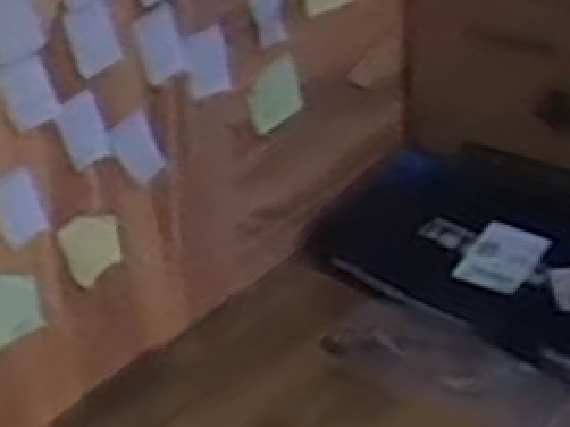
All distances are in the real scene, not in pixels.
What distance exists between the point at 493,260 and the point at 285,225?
9.89 inches

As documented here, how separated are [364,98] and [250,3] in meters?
0.272

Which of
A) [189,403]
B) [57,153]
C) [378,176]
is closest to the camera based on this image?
[57,153]

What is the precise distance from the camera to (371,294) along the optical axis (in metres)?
1.556

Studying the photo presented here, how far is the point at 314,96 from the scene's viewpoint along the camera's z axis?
5.118 ft

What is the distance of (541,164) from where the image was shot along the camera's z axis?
1676mm

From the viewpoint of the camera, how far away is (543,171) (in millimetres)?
1675

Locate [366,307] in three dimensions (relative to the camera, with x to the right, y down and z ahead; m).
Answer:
(0.095, 0.110, 1.536)

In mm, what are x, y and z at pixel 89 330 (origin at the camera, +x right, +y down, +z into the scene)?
(-209, 126, 1385)

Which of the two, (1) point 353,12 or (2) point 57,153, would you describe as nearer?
(2) point 57,153

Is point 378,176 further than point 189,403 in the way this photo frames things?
Yes

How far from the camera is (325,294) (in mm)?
1546

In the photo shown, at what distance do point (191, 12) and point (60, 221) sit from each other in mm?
259

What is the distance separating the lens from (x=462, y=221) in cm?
161.7

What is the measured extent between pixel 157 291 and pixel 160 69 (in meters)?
0.260

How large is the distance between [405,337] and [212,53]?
39.1cm

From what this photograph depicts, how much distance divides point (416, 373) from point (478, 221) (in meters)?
0.246

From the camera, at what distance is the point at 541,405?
4.596 ft

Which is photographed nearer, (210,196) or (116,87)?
(116,87)

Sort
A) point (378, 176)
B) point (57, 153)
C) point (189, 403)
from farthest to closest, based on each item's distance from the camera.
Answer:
1. point (378, 176)
2. point (189, 403)
3. point (57, 153)

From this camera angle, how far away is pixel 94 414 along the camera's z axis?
4.682ft

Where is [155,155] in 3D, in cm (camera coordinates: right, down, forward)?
(-13.9, -6.2, 138.9)

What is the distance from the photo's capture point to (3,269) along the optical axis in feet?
4.170
